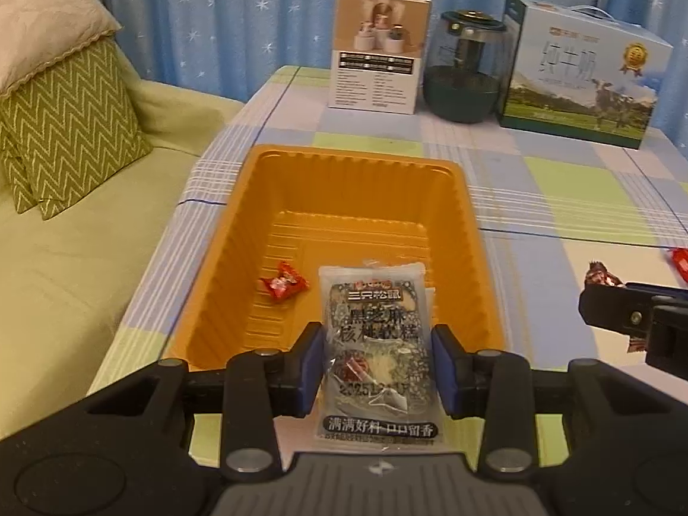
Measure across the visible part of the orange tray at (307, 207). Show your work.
True size ≈ 21.8 cm
Edge pixels: (205, 259), (480, 239)
Apparent size = sqrt((480 - 205)^2 + (259 - 239)^2) = 276 px
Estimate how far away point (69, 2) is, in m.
0.808
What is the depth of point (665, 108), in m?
0.799
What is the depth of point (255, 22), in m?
1.004
